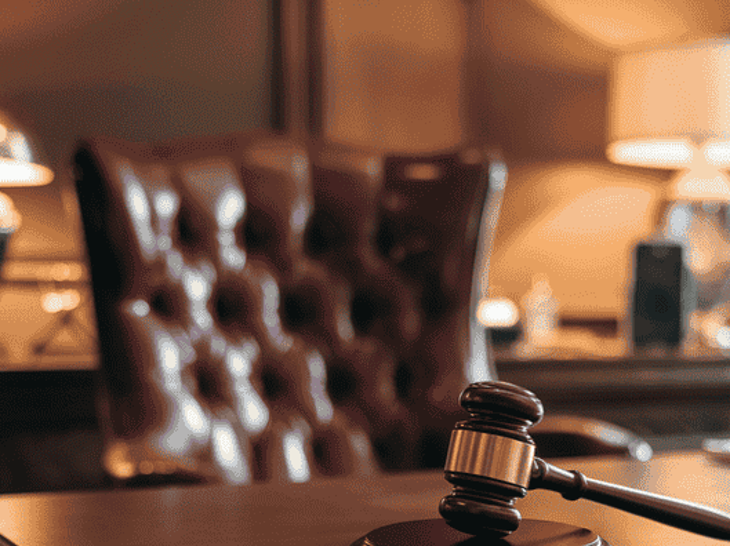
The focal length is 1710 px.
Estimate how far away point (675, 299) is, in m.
3.11
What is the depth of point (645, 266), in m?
3.11
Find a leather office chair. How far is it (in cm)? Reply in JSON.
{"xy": [296, 395], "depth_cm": 248.8}
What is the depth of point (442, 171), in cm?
257.8
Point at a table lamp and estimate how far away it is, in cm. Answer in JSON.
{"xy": [704, 149], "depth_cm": 341.8}
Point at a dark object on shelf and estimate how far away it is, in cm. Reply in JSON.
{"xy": [661, 294], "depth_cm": 311.8}
